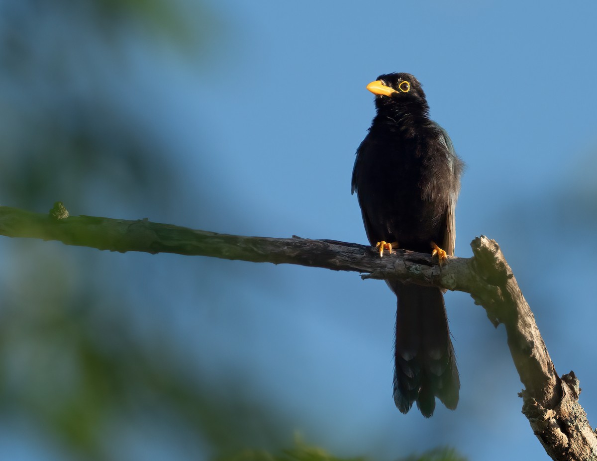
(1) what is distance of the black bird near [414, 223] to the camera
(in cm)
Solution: The black bird near [414, 223] sits about 78.5 cm away.
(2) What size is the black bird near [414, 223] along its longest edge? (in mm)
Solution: Probably 290 mm.
